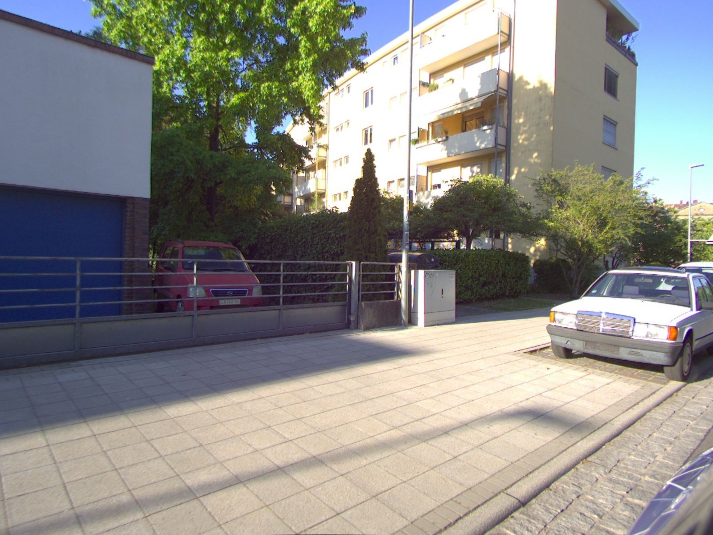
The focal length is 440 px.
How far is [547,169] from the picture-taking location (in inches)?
858

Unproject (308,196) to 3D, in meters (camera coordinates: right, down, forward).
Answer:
(-4.67, -6.58, 42.28)

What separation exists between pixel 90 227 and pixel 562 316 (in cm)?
819

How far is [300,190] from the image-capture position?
1609 inches

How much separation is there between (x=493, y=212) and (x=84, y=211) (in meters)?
10.9

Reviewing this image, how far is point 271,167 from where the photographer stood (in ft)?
42.1

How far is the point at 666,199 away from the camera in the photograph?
50.9 metres

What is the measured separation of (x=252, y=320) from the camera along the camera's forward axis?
698 cm

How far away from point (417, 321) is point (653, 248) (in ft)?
84.2

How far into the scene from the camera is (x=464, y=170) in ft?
83.8

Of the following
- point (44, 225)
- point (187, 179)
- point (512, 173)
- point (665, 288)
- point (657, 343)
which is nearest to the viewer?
point (657, 343)

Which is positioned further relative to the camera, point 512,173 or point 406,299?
point 512,173

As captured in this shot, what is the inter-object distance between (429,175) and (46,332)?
24528mm

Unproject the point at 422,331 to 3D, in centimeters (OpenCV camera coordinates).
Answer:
(118, 111, 809)

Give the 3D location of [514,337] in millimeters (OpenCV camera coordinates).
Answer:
(2769, 1191, 8027)

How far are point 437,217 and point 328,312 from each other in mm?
7093

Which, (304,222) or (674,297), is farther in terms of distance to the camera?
(304,222)

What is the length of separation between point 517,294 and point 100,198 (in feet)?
42.5

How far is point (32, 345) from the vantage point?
4910 mm

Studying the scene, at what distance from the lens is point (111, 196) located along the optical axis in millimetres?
8090

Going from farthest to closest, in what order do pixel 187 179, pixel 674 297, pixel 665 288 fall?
pixel 187 179 → pixel 665 288 → pixel 674 297

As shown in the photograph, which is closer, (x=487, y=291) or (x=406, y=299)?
(x=406, y=299)

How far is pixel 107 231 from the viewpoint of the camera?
26.5 feet
